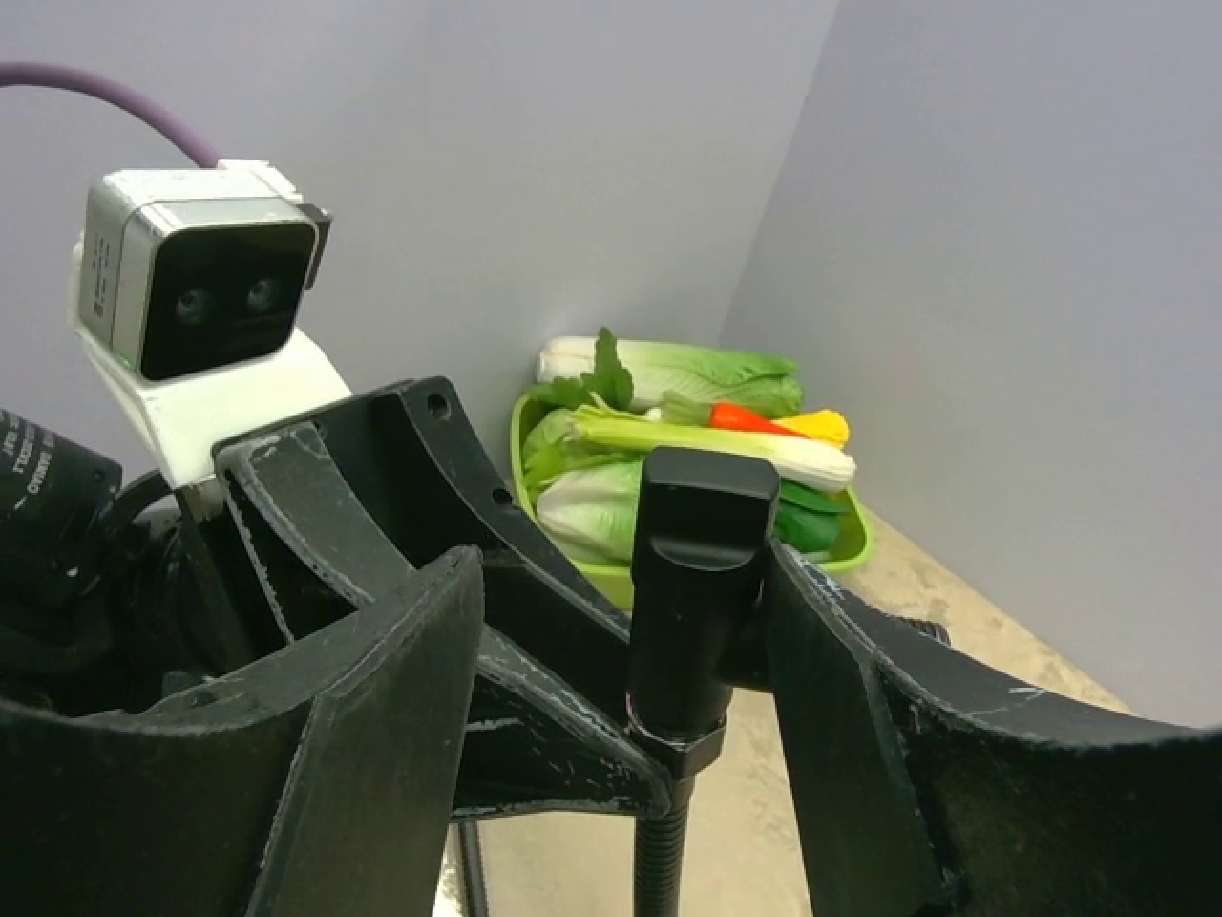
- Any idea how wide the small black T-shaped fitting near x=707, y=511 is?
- 0.8 in
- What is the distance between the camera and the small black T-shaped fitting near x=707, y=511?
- 5.1 in
